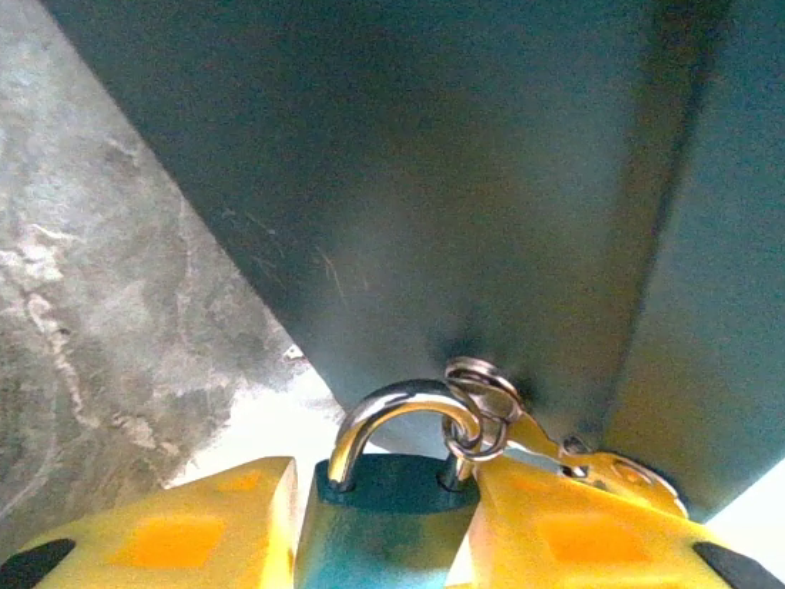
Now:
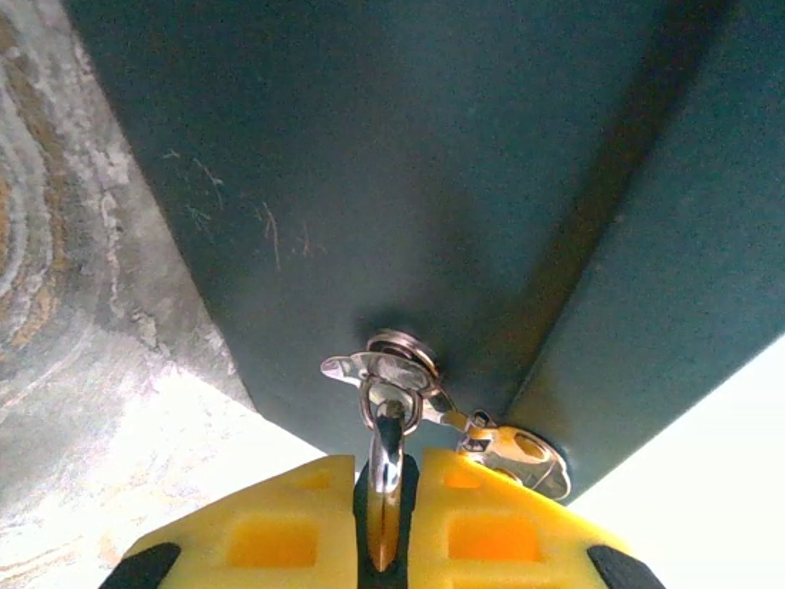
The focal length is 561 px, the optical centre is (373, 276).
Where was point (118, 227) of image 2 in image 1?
[62, 329]
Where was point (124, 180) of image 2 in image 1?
[55, 275]
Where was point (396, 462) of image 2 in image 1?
moved
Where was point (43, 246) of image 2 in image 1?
out of view
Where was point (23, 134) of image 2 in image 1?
out of view
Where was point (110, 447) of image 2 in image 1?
hidden
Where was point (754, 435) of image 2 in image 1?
out of view
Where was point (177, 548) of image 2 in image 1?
on the gripper
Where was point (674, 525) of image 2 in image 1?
out of view
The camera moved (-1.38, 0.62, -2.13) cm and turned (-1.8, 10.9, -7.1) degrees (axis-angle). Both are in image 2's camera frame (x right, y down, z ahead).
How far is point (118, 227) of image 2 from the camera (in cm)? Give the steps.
Same point in image 1: (62, 329)
Lens distortion: small
With the camera's turn undone = (62, 329) rotated by (1.8, -10.9, 7.1) degrees = (-99, 266)
Parallax in x = -99 - 118 = -217 px
Pixels from centre = -99 - 373 = -472 px
Depth = (focal length · move right - pixels from centre · move ahead) / parallax = (561 · (-1.38) - (-472) · (-2.13)) / (-217) = (-774.18 - 1005.36) / (-217) = -1779.54 / (-217) = 8.2 cm
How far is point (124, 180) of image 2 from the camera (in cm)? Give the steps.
Same point in image 1: (55, 275)
Lens distortion: small
With the camera's turn undone = (55, 275) rotated by (1.8, -10.9, 7.1) degrees = (-101, 204)
Parallax in x = -101 - 124 = -225 px
Pixels from centre = -101 - 373 = -474 px
Depth = (focal length · move right - pixels from centre · move ahead) / parallax = (561 · (-1.38) - (-474) · (-2.13)) / (-225) = (-774.18 - 1009.62) / (-225) = -1783.8 / (-225) = 7.9 cm
